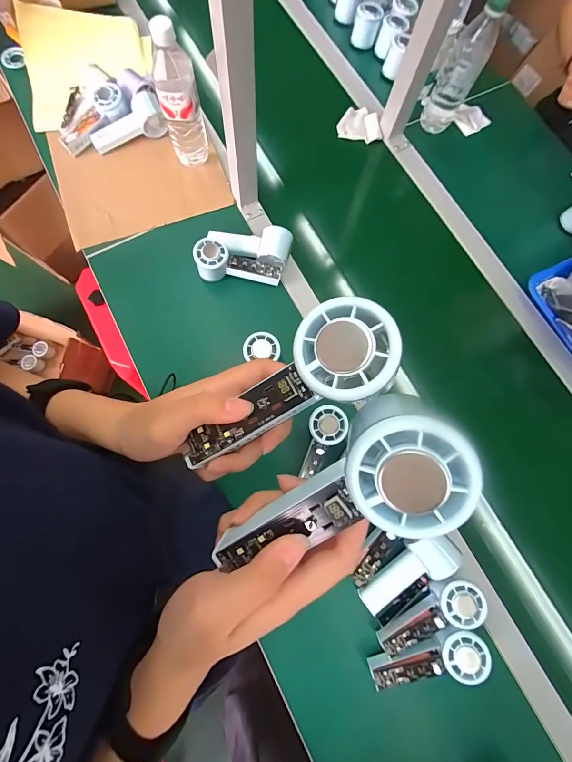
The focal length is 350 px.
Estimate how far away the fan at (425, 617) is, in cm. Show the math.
Endpoints: (376, 633), (485, 599)
Real size ≈ 15.3 cm
Size in pixels = √((485 − 376)² + (633 − 599)²) = 114 px
Distance from the camera = focal length × real size / size in pixels = 350 × 15.3 / 114 = 47.0 cm
